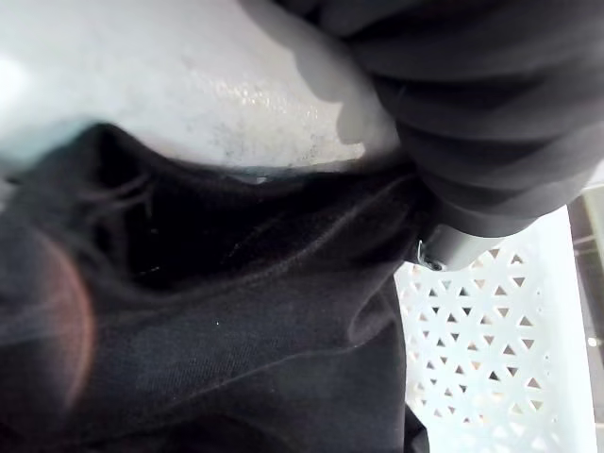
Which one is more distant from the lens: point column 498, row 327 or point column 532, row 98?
Point column 498, row 327.
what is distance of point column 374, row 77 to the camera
6.1 cm.
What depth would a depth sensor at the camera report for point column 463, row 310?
12.7 cm.
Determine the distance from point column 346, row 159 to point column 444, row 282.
8.9 cm.
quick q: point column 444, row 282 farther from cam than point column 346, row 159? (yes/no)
Yes.
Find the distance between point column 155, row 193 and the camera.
5.5 cm.
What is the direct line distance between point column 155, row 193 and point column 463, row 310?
12.9 cm.
